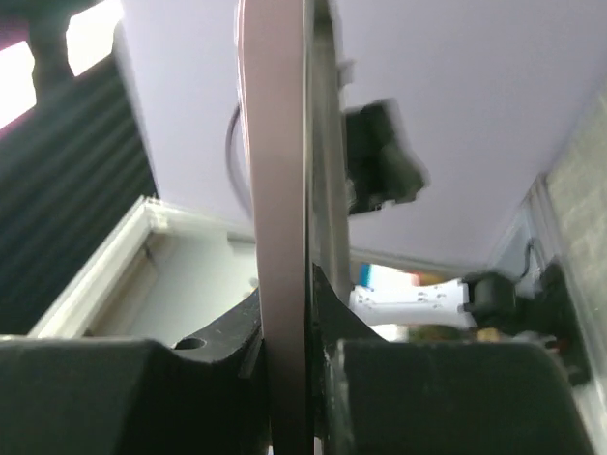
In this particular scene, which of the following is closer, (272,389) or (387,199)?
(272,389)

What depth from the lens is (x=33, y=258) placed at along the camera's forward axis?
2.69 metres

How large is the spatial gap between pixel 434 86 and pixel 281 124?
675 millimetres

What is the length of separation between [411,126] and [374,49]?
0.16 meters

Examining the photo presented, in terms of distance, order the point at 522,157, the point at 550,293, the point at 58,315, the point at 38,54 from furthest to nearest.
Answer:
the point at 38,54 → the point at 58,315 → the point at 522,157 → the point at 550,293

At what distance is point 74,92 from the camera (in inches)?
109.88

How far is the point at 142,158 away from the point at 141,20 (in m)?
3.10

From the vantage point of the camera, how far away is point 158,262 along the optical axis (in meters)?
3.48

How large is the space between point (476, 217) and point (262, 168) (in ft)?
2.84

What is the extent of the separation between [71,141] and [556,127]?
3110 mm

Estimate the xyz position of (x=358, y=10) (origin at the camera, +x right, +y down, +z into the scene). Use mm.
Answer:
(87, -348, 598)

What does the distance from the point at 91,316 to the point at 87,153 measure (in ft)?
8.40

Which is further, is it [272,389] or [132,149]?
[132,149]

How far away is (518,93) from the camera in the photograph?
62.8 cm

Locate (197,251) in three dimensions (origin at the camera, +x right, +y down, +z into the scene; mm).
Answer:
(-975, 222, 3529)

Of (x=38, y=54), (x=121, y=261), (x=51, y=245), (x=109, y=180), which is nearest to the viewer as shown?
(x=121, y=261)

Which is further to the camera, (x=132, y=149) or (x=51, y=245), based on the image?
(x=132, y=149)

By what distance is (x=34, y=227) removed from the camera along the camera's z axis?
266.6cm

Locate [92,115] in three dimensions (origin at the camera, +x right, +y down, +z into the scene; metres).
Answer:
(-1.647, -0.875, 2.964)

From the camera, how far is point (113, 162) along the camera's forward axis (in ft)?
10.57

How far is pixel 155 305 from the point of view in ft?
10.68

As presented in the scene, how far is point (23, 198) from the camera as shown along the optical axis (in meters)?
2.57

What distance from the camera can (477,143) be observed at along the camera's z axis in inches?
27.99
